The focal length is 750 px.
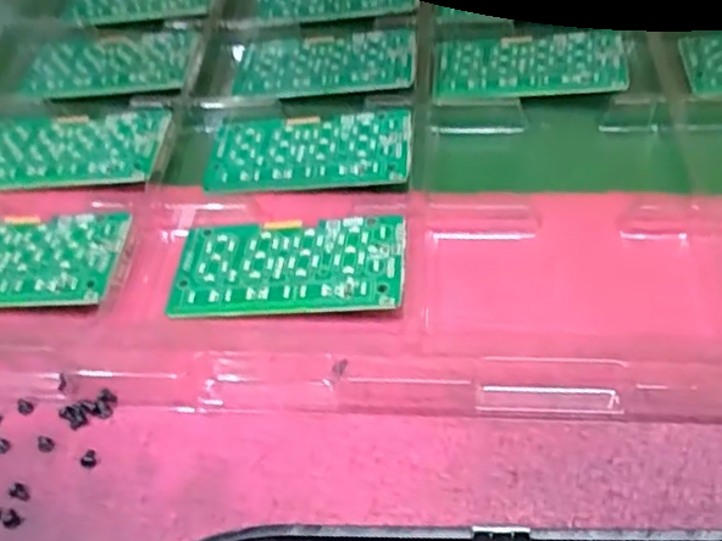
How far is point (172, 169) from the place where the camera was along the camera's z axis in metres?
0.345

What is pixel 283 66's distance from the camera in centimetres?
39.7

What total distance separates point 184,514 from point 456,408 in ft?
0.329

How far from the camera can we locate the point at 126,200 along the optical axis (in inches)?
13.05

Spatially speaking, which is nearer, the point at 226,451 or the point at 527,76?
the point at 226,451

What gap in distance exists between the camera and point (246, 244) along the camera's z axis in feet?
1.038

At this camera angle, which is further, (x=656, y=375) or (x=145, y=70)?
(x=145, y=70)

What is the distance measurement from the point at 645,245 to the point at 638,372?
6.2 cm

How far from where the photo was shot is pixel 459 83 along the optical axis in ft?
1.254

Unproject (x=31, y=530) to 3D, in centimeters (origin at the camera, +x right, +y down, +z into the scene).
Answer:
(-11.1, 8.7, 25.3)

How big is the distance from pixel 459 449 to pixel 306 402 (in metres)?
0.057

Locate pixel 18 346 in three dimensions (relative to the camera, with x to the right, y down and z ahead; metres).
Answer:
(-0.133, 0.030, 0.292)

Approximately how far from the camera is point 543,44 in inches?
15.37

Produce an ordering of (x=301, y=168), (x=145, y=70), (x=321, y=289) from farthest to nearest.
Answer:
(x=145, y=70) → (x=301, y=168) → (x=321, y=289)

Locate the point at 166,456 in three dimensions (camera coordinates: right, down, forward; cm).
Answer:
(-6.9, 6.6, 26.5)

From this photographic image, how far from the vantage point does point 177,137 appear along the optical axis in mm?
358

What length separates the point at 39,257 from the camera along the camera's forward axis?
314 mm

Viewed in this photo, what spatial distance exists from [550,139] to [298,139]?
0.400ft

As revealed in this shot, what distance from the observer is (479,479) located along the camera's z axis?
0.250 m

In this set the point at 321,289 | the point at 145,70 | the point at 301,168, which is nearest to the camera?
the point at 321,289

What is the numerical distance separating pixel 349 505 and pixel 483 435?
5.2cm

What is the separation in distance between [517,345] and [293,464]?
0.094 metres
